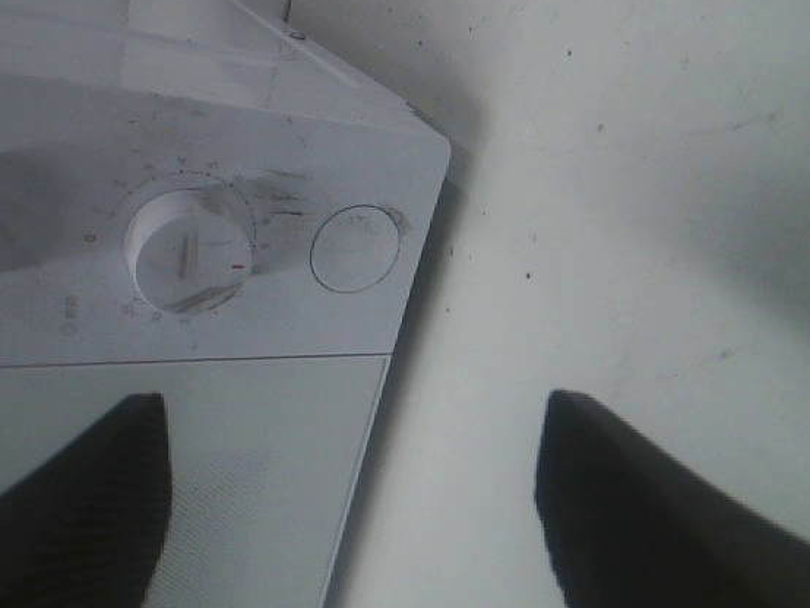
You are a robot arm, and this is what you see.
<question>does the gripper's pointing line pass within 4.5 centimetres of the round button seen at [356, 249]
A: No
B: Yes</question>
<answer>B</answer>
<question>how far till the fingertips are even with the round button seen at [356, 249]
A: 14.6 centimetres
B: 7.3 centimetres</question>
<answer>A</answer>
